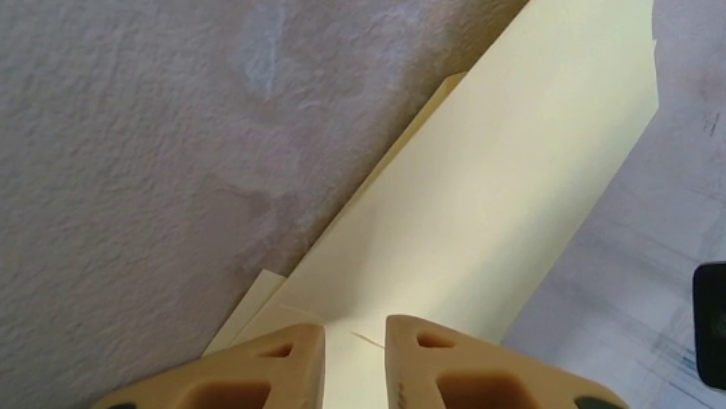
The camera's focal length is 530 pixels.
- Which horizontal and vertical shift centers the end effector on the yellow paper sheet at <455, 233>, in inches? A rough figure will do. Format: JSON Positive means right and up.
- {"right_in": 1, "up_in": 0}
